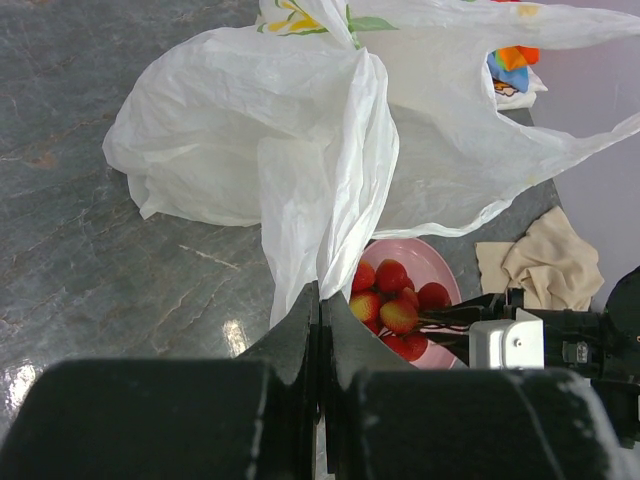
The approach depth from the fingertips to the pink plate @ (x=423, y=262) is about 24 centimeters.
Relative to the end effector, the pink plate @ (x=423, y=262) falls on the right.
